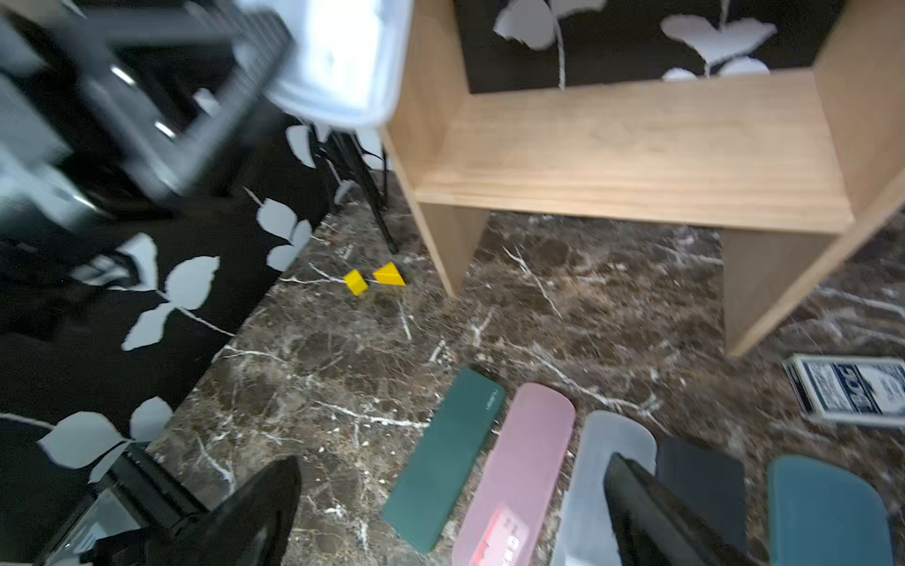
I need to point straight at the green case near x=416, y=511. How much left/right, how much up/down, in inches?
1.5 in left and 11.4 in down
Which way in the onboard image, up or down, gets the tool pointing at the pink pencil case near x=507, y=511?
down
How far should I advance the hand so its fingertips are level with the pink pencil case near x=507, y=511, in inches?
5.9 in
